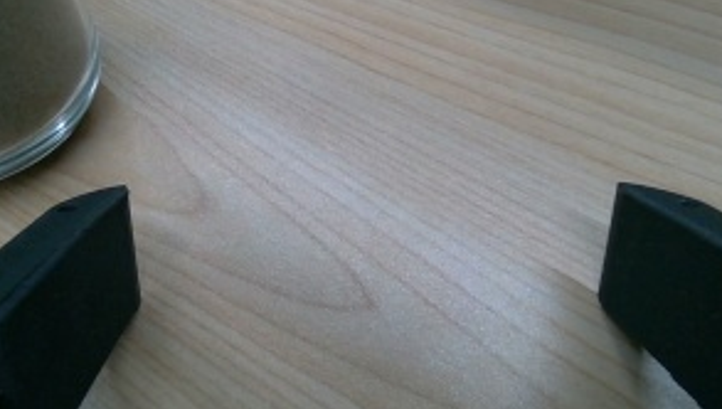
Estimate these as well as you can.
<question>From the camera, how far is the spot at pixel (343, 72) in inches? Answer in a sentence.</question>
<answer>The spot at pixel (343, 72) appears at a camera distance of 5.2 inches.</answer>
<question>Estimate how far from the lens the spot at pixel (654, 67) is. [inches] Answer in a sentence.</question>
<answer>In camera coordinates, the spot at pixel (654, 67) has a depth of 5.6 inches.</answer>
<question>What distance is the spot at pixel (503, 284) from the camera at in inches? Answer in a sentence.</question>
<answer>The picture puts the spot at pixel (503, 284) at a depth of 4.1 inches.</answer>
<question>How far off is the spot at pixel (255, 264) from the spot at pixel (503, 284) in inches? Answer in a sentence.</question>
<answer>Between the spot at pixel (503, 284) and the spot at pixel (255, 264), the distance is 1.9 inches.</answer>
